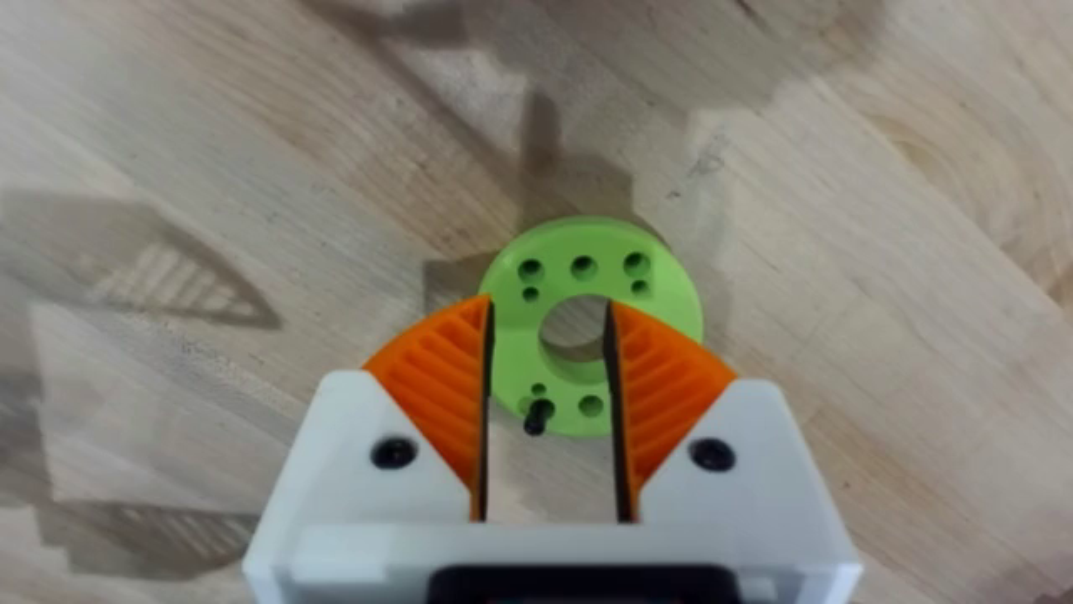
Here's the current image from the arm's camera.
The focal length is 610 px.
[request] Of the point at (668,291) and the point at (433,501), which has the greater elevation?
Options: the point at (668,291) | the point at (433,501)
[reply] the point at (433,501)
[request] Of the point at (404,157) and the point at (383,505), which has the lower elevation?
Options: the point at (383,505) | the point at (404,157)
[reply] the point at (404,157)
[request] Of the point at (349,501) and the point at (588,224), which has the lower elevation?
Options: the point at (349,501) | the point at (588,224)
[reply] the point at (588,224)
